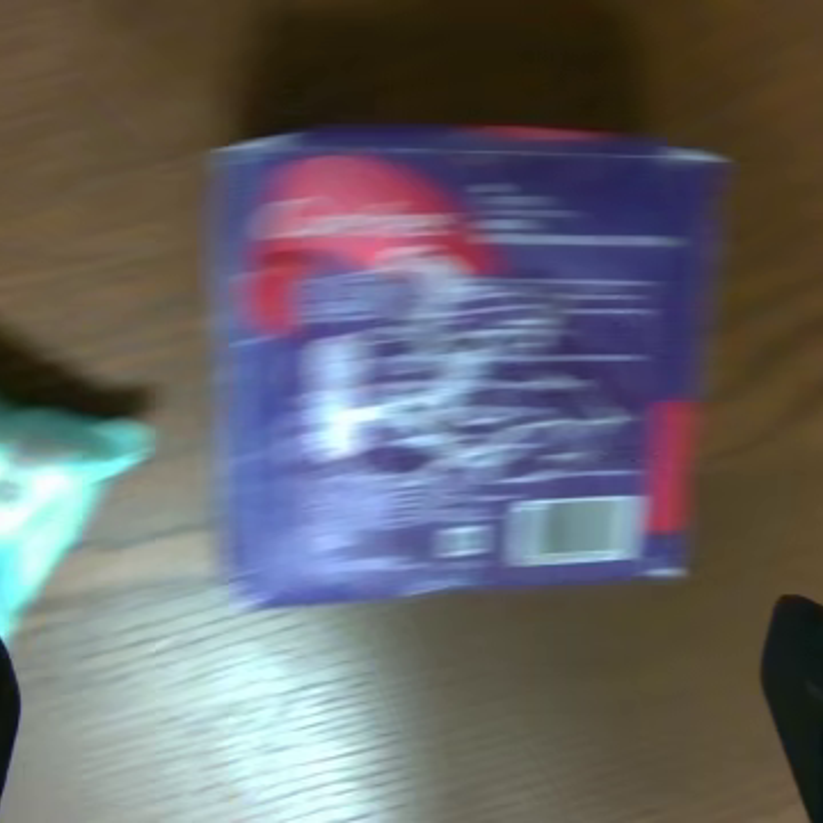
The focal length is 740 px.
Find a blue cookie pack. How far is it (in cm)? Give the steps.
Pixel: (462, 266)
Edge pixels: (218, 365), (698, 365)
Apparent size = 698 - 218 = 480 px
Physical size ≈ 12.5 cm
Depth = focal length · physical size / apparent size = 740 · 12.5 / 480 = 19.3 cm
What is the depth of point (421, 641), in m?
0.265
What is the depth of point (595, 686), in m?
0.276
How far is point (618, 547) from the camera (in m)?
0.205
